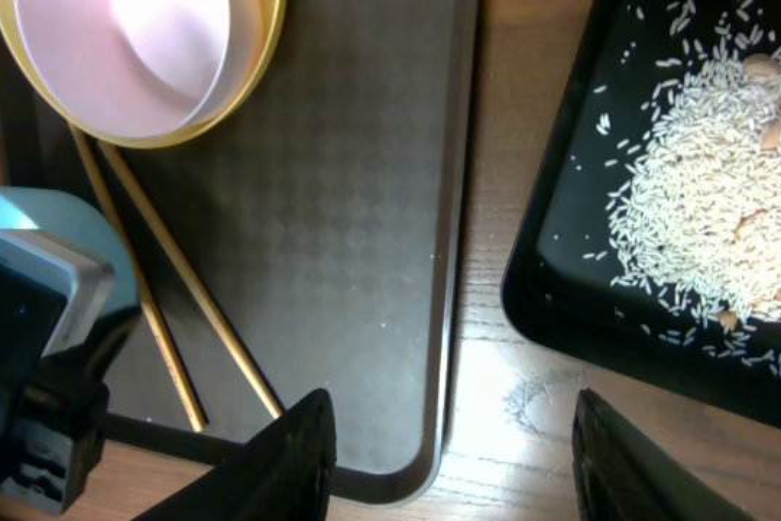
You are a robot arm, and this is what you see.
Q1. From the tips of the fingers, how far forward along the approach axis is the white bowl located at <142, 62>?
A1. 21.5 centimetres.

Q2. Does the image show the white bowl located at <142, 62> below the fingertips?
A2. Nope.

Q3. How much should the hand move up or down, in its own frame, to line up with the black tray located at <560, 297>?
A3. Down 5.3 centimetres.

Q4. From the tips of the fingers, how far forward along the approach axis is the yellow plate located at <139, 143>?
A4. 17.1 centimetres.

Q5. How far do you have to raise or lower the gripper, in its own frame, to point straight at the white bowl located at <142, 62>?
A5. Up 6.2 centimetres.

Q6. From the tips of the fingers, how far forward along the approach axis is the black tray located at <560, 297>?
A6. 15.0 centimetres.

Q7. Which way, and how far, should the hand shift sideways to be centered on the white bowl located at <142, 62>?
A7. Left 17.6 centimetres.

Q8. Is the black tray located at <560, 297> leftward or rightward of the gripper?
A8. Right.

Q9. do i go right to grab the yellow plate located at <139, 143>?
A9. Nope.

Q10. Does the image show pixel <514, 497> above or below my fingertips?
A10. Below.

